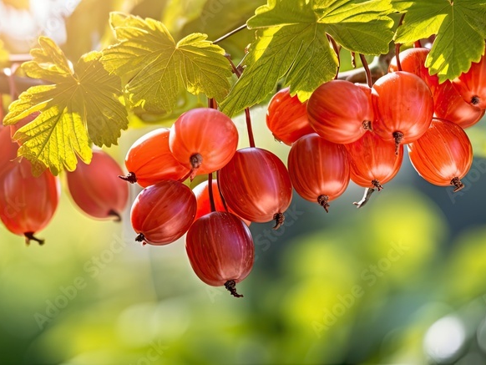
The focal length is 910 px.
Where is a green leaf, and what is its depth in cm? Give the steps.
Location: (67, 108)
Edge pixels: (50, 170), (87, 53)
Size in the image = √((87 - 50)² + (170 - 53)²) = 123 px
Real size ≈ 2.9 cm
Distance from the camera = focal length · real size / size in the image = 910 · 2.9 / 123 = 21.5 cm
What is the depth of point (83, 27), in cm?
34.0
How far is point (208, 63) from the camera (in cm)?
20.3
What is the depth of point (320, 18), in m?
0.194
